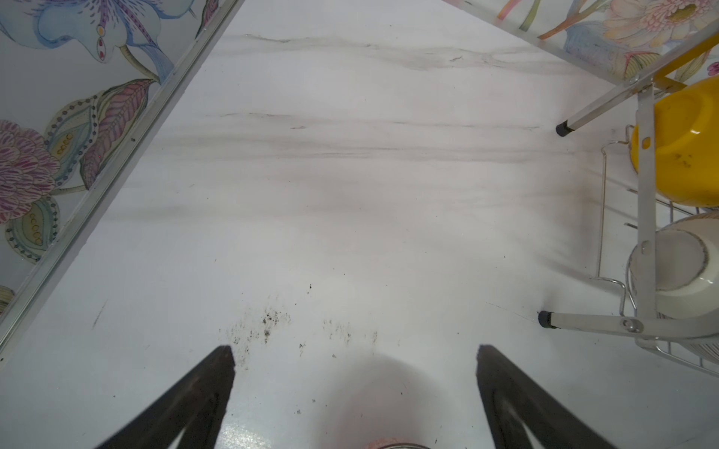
(1) So how far away from us is the tabletop at (268,323) in this picture in inches?
Solution: approx. 9.0 inches
(2) The point at (144,52): how much farther than the point at (172,346) in inches?
Solution: approx. 2.7 inches
(3) How far off is the point at (548,28) from whoever took this picture in inches?
Solution: approx. 15.0 inches
(4) Distance of the point at (465,45) from the lens in inches?
Solution: approx. 13.5 inches
(5) Which one's nearer, the point at (299,69) or the point at (306,403)?
Solution: the point at (306,403)
